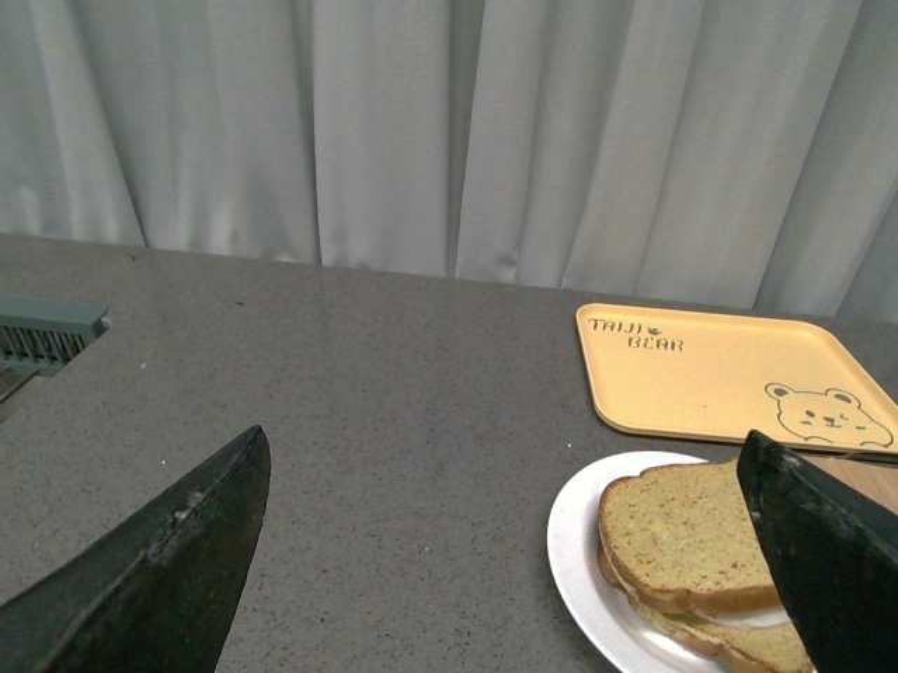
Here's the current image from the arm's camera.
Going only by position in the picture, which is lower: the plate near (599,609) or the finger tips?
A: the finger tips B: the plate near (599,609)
B
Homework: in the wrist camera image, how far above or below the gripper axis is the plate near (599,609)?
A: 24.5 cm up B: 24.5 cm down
B
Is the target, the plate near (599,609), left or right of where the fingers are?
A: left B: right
B
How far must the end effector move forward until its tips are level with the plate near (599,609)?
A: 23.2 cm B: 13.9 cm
B
